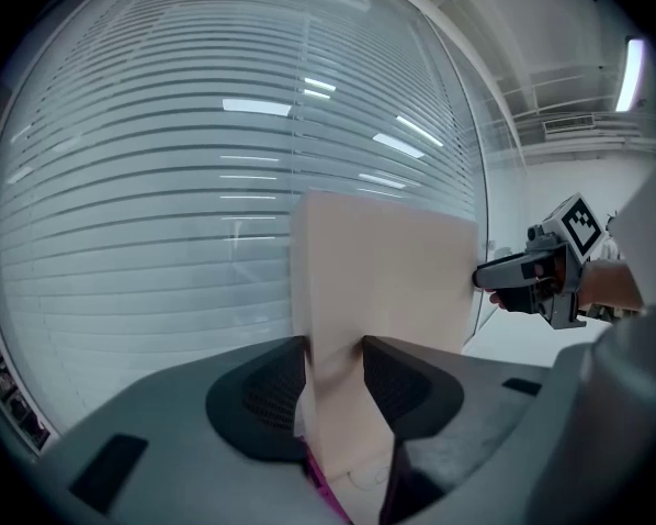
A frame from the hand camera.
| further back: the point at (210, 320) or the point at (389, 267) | the point at (210, 320) |
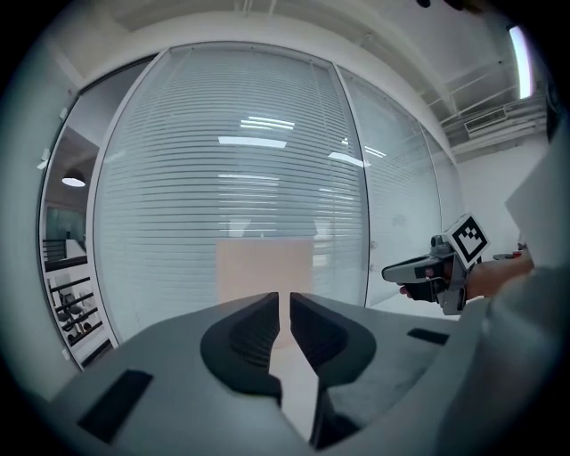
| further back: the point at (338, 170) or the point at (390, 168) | the point at (390, 168) |
